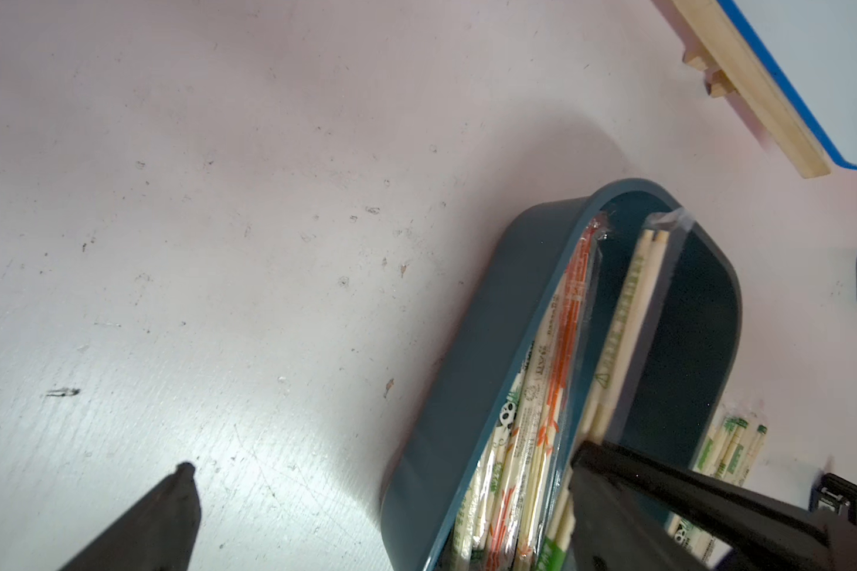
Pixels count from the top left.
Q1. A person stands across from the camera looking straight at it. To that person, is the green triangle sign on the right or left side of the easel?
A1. right

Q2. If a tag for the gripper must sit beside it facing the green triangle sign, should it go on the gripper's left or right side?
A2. right

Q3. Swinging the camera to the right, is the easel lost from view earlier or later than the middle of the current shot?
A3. later

